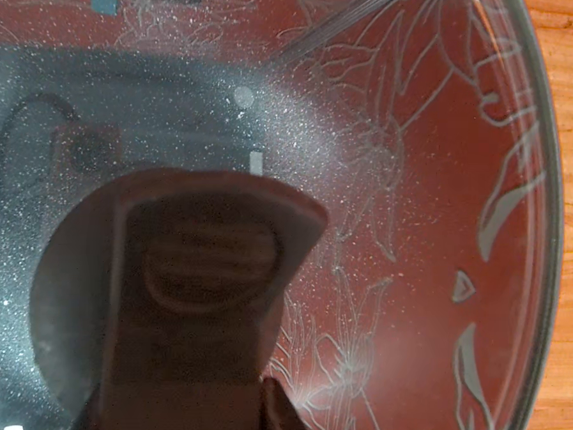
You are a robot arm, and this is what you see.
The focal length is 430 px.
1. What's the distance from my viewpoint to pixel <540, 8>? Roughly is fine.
12 inches
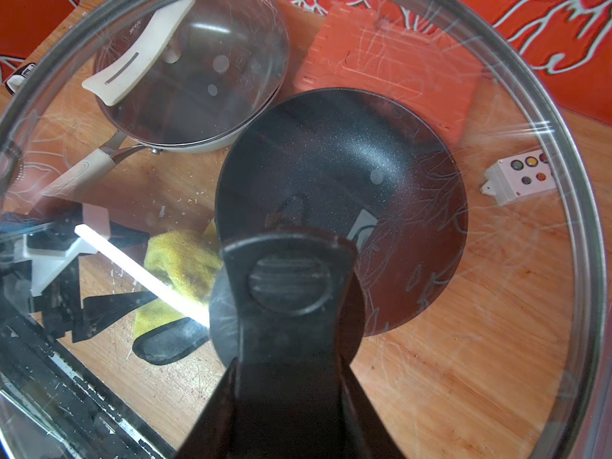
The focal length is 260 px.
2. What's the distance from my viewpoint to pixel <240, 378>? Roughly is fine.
3 inches
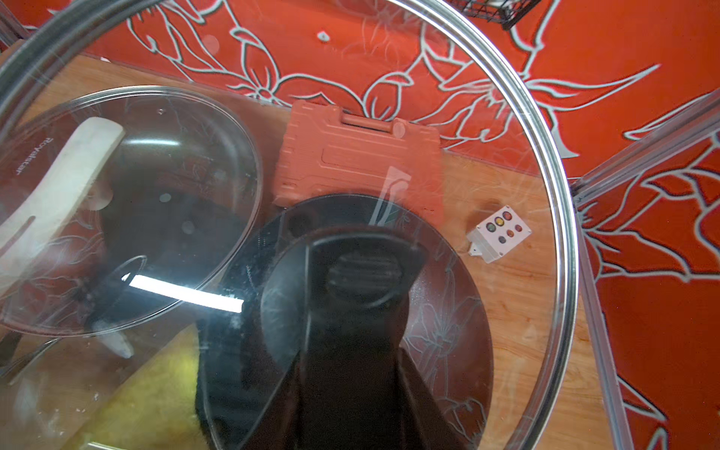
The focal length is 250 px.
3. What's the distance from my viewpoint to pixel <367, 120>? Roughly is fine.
18 inches
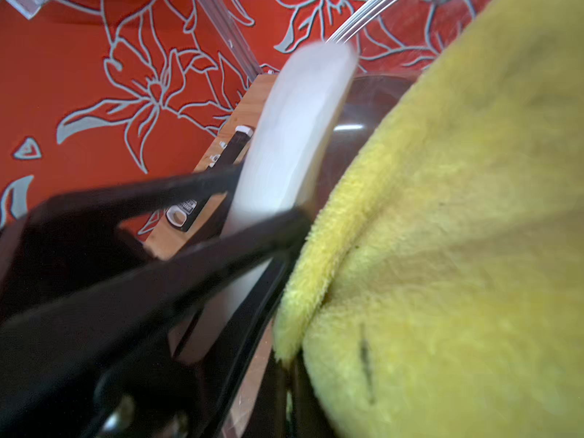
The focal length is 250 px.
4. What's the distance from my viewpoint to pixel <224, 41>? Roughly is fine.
25 inches
